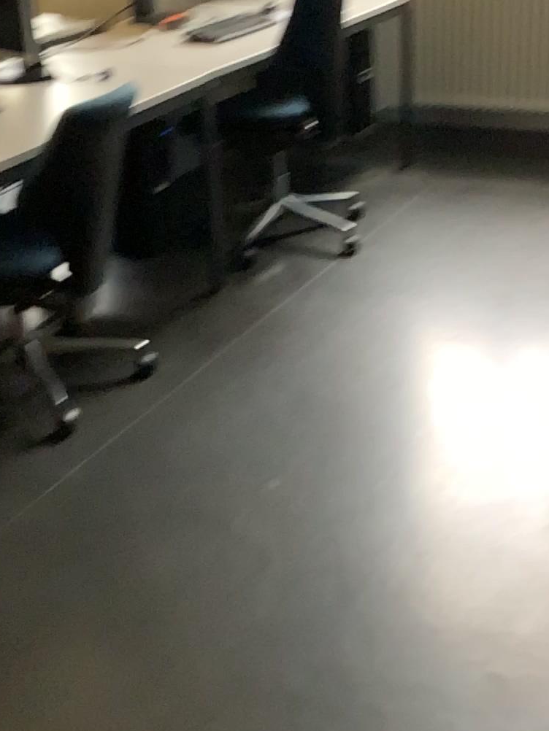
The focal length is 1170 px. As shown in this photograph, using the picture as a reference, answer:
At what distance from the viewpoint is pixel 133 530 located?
261 cm

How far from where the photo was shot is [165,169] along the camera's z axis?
3799 millimetres

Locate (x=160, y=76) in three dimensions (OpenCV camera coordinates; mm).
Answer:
(-328, -831, 3330)

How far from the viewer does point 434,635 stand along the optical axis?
225 cm

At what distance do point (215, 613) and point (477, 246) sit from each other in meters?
2.09

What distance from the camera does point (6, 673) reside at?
2.20m

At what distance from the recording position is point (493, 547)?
8.15 feet

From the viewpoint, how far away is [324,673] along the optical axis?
2.17 meters

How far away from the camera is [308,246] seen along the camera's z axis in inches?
162

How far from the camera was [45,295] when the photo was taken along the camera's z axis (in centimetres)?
310

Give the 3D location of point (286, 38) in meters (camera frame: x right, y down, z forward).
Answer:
(0.04, -1.12, 3.98)

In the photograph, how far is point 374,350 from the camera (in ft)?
11.1

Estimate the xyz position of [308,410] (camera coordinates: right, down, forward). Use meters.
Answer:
(0.09, 0.12, 3.08)

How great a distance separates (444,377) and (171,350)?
2.66 feet
